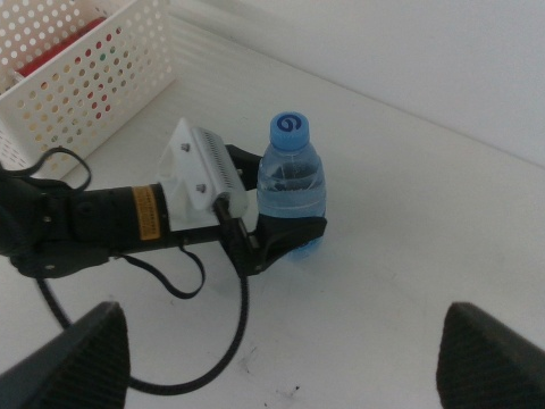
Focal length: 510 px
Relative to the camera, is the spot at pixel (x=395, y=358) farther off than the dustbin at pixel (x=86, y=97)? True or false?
false
